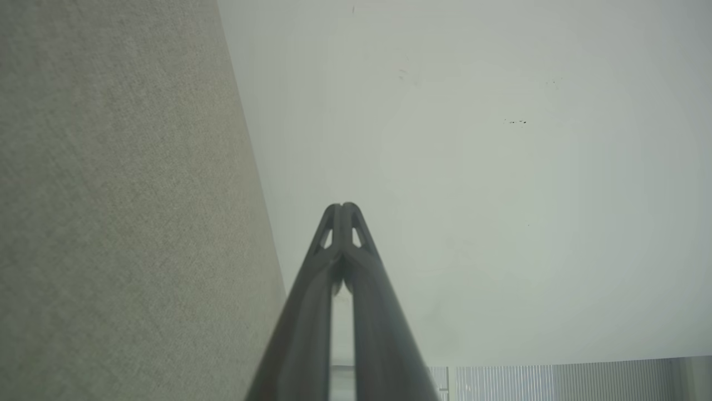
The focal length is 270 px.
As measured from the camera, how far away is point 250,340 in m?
0.348

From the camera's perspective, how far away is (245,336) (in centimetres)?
33.1

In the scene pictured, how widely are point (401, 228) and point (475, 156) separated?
264 millimetres

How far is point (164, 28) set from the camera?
0.199 m

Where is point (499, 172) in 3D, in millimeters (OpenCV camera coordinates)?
(341, -45, 637)

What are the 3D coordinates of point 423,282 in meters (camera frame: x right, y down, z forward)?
(0.215, 0.283, 0.854)

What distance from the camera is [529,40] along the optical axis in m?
0.481

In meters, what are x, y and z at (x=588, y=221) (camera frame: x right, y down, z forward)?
(0.633, 0.079, 0.713)

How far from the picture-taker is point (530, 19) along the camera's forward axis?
46.1 centimetres

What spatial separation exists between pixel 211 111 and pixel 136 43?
0.098 meters

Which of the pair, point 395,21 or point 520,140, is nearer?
point 395,21

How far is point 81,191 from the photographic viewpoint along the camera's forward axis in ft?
0.443

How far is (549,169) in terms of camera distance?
2.054 ft

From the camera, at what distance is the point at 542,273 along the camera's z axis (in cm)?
82.6

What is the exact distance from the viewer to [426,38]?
484mm

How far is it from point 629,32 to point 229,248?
0.746 metres

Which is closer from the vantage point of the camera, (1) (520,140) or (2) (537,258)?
(1) (520,140)

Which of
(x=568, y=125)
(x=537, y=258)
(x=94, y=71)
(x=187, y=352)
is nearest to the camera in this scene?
(x=94, y=71)

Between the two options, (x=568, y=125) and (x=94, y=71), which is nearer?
(x=94, y=71)

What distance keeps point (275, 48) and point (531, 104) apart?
51.5 cm

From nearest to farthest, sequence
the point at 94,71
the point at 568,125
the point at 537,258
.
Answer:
the point at 94,71 → the point at 568,125 → the point at 537,258

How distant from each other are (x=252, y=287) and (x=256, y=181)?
144mm

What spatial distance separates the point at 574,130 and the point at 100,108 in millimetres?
754
